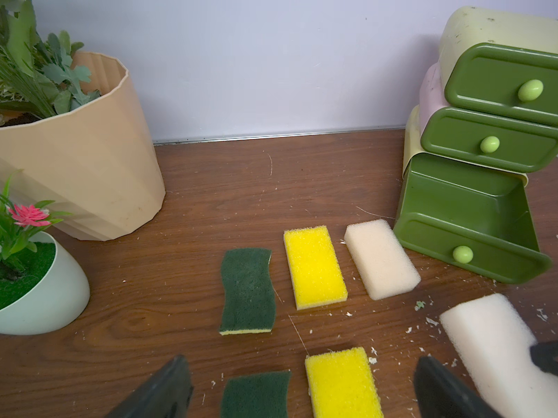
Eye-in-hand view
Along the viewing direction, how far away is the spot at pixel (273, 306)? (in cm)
29.0cm
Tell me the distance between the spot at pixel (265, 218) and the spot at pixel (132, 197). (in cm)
19.6cm
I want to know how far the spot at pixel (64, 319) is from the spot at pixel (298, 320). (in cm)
27.8cm
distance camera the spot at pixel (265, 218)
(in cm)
41.1cm
